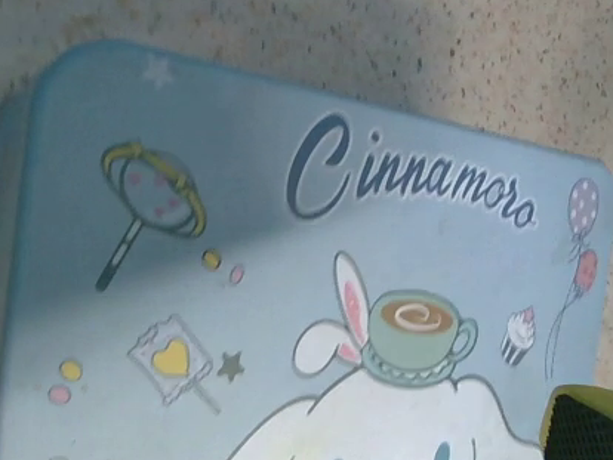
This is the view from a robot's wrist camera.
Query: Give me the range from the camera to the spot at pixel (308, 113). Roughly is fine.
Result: It's about 11 cm away.
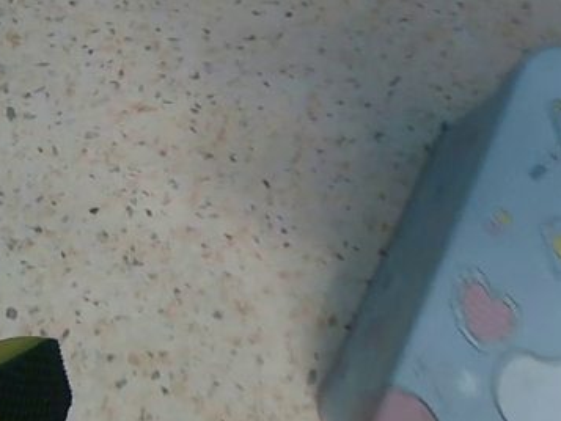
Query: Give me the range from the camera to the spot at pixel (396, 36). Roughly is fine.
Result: It's about 24 cm away.
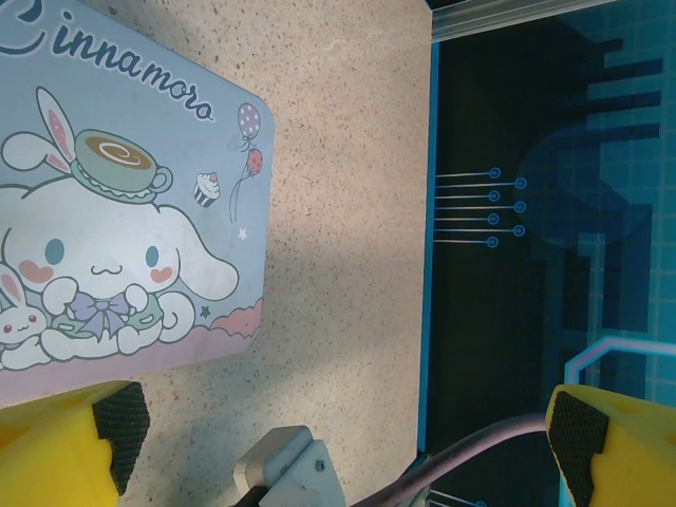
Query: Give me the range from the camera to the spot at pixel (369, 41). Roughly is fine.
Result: It's about 47 cm away.
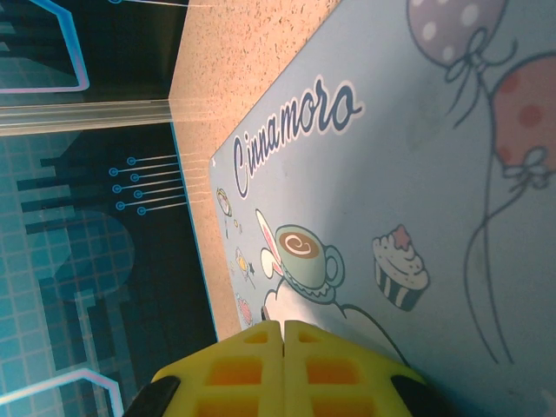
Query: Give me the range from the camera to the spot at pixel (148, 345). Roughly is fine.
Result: It's about 70 cm away.
